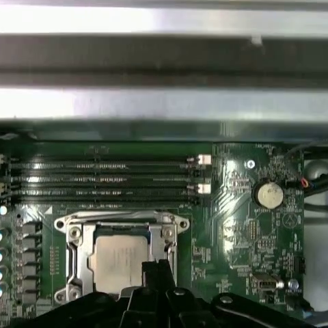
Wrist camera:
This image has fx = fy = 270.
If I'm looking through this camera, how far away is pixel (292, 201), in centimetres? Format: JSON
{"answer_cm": 22.1}
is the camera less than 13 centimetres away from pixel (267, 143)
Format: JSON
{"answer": false}
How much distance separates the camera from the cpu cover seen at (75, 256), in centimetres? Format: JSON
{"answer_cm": 19.6}
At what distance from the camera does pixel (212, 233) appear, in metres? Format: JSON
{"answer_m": 0.213}
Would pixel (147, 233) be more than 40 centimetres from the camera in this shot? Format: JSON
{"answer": false}
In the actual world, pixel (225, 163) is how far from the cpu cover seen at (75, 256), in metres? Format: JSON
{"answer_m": 0.134}
